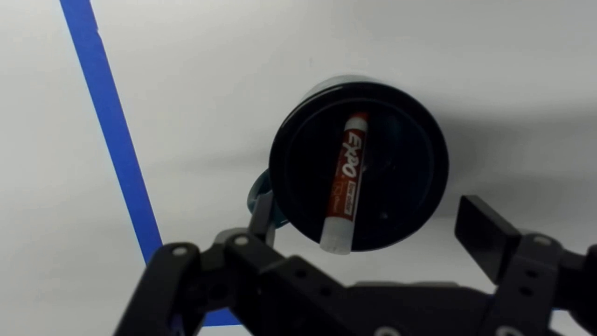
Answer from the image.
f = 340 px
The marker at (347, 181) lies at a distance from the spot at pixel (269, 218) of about 8.2 cm.
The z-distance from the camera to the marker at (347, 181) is 20.7 cm.
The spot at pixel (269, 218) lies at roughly 13.6 cm from the camera.
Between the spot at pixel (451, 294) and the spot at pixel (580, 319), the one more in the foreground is the spot at pixel (451, 294).
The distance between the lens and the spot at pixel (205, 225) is 32.2 cm.
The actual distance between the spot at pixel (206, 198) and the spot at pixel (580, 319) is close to 26.7 cm.
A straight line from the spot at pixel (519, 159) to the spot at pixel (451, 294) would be 23.8 cm long.
